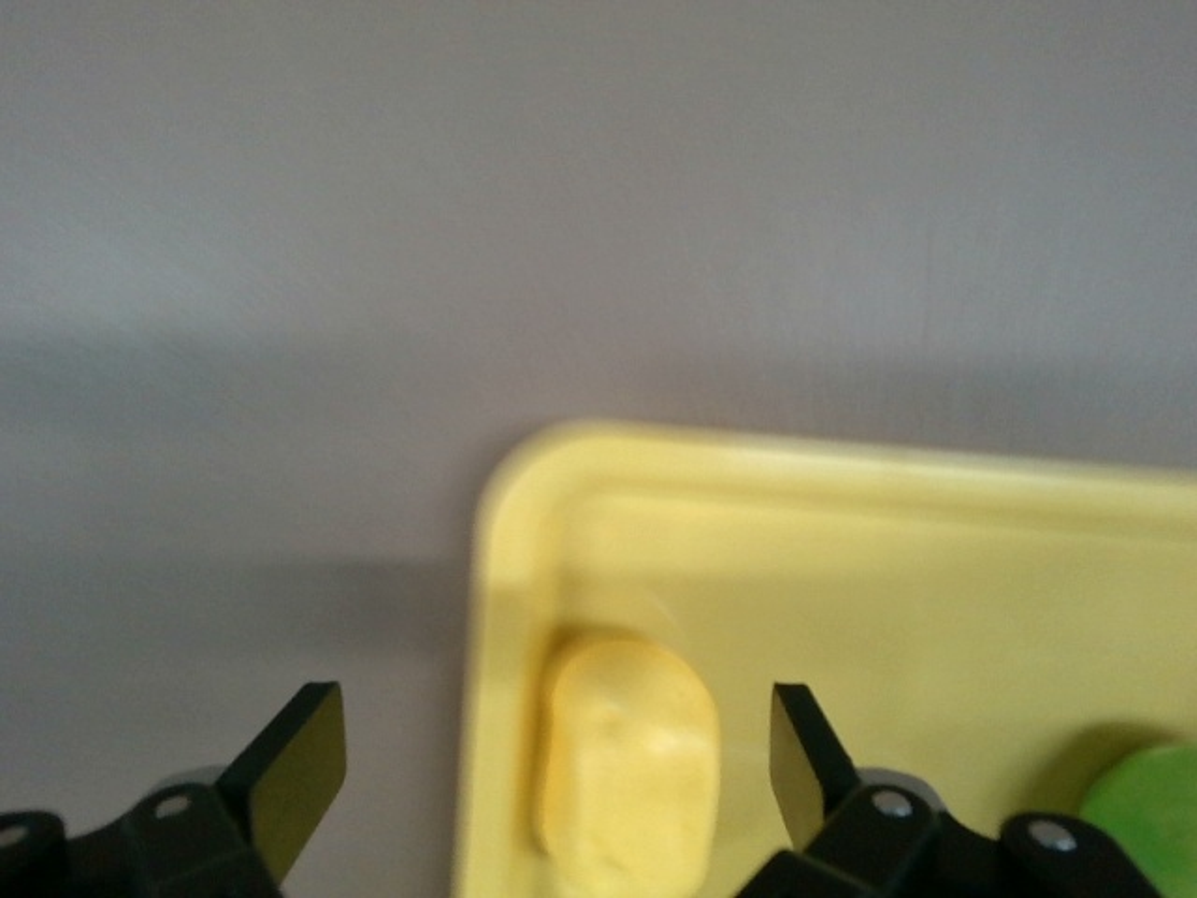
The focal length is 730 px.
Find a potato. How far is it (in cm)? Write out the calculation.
Location: (629, 764)
Opposite edges: (536, 762), (721, 775)
Span in the image = √((721 − 536)² + (775 − 762)²) = 185 px
Real span ≈ 6.5 cm
Depth = focal length × real span ÷ span in the image = 730 × 6.5 ÷ 185 = 25.6 cm
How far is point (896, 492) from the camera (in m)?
0.252
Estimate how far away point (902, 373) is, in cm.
25.8
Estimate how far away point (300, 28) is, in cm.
23.1
